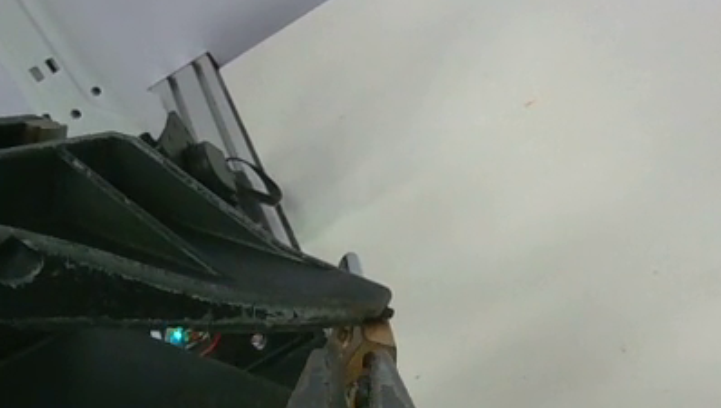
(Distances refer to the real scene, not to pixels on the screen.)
As the crow flies, pixel column 310, row 82 to pixel column 473, row 4 is 0.159 meters.
Pixel column 194, row 122 has a depth from the camera of 0.759 meters.
Between pixel column 493, row 300 and pixel column 310, row 82, the greater distance from the camera belongs to pixel column 310, row 82.
The range from the camera to pixel column 602, row 274 is 0.472 meters.
The actual distance between pixel column 125, row 53 and pixel column 602, row 274 is close to 0.549 meters.
Pixel column 145, row 115 is at a depth of 0.474 meters.
The estimated distance from pixel column 493, row 300 to pixel column 194, row 122 is 0.386 meters.
The image puts pixel column 473, row 4 at a depth of 0.698 meters.
